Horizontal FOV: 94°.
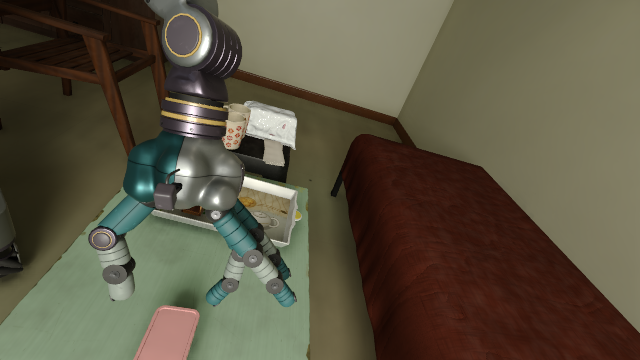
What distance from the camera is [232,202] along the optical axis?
0.394 m

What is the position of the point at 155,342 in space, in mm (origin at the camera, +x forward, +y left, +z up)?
(465, 256, -253)

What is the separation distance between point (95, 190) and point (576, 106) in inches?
88.30

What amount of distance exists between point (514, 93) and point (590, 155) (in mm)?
650

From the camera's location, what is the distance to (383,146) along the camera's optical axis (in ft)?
4.963

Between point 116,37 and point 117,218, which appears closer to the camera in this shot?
point 117,218

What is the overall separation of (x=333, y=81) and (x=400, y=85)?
28.47 inches

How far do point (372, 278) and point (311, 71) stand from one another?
2.536 meters

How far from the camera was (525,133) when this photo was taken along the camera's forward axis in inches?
65.05

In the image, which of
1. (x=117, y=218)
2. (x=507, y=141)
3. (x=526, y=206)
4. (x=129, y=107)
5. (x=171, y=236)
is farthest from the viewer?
(x=129, y=107)

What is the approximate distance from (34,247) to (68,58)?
0.946m

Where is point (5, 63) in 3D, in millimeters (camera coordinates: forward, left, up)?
(1270, 1339, 496)

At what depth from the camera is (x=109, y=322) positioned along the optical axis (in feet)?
1.664

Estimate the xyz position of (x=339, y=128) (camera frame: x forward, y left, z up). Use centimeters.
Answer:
(285.1, -18.6, 49.2)

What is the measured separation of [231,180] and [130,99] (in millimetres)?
2119

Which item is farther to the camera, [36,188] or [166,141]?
[36,188]

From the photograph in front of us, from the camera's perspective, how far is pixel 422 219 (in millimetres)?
1056

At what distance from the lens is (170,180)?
357 millimetres

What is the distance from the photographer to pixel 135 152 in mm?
380

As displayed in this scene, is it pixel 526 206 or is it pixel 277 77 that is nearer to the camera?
pixel 526 206

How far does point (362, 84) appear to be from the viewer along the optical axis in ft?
10.423

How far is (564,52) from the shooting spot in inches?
60.57

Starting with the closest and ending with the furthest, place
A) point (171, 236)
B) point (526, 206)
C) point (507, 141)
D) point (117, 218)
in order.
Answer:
point (117, 218) → point (171, 236) → point (526, 206) → point (507, 141)
